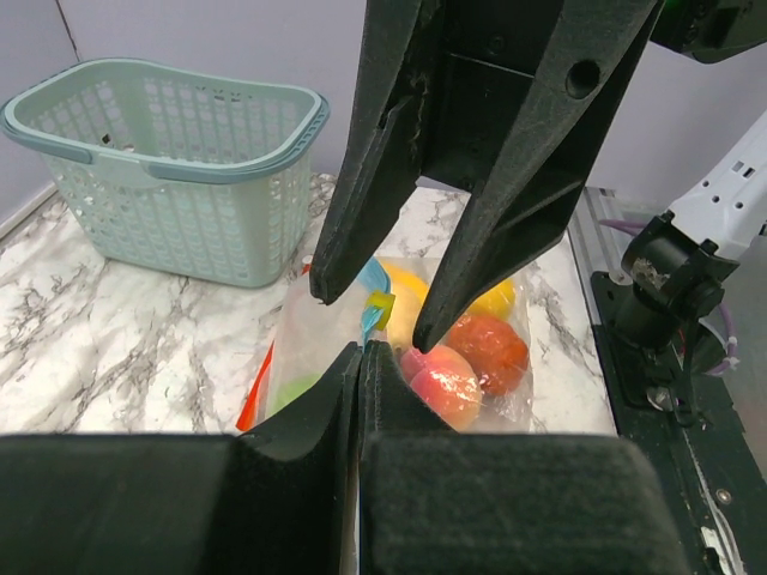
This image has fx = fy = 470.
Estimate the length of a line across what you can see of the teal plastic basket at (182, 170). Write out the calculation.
True size ≈ 23.4 cm
Opposite edges: (139, 263), (172, 68)
Size in pixels = √((172 − 139)² + (263 − 68)²) = 198 px
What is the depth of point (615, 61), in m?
0.109
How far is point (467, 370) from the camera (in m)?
0.410
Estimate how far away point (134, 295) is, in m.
0.518
